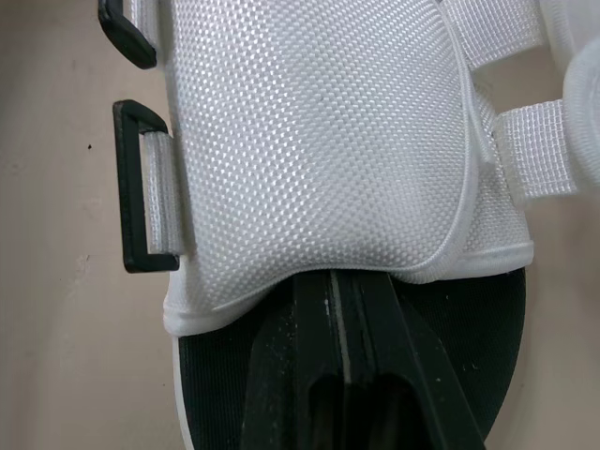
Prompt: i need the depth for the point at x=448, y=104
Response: approximately 88 millimetres

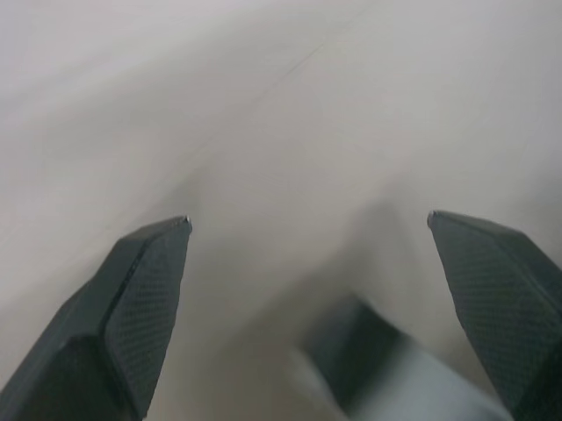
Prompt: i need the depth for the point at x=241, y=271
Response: approximately 110 millimetres

